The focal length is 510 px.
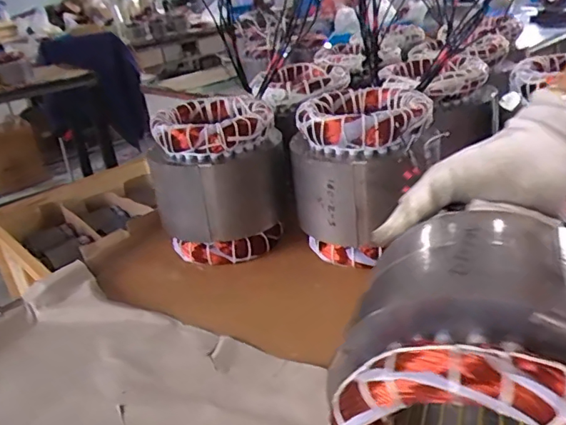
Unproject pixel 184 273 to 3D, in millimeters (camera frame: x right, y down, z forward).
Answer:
(-111, 68, 577)

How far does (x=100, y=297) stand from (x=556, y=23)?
248.4 cm

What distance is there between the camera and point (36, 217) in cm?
178.8

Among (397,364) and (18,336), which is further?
(18,336)

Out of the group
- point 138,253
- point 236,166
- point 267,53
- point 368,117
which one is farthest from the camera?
point 267,53

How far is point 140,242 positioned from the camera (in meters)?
0.635

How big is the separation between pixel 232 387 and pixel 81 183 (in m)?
1.722

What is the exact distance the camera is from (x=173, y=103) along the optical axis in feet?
7.261

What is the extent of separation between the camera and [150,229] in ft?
2.130

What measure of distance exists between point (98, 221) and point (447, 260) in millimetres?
1732

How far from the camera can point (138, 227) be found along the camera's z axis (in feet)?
2.118

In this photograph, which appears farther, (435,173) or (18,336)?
(18,336)

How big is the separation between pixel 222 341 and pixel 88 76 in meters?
2.283

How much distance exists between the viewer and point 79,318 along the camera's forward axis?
508mm

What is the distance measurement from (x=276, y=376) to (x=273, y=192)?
23.3cm

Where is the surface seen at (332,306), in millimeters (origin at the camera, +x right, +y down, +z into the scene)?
(51, 98, 535)

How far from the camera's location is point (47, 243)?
1.729 metres

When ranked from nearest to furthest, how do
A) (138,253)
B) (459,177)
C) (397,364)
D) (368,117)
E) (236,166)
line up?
(397,364)
(459,177)
(368,117)
(236,166)
(138,253)

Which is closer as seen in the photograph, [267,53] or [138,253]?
[138,253]

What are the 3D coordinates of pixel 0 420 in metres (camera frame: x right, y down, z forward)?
(-0.220, 0.161, 0.396)

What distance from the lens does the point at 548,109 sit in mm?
333

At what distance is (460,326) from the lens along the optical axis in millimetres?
238

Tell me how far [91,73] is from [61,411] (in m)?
2.355
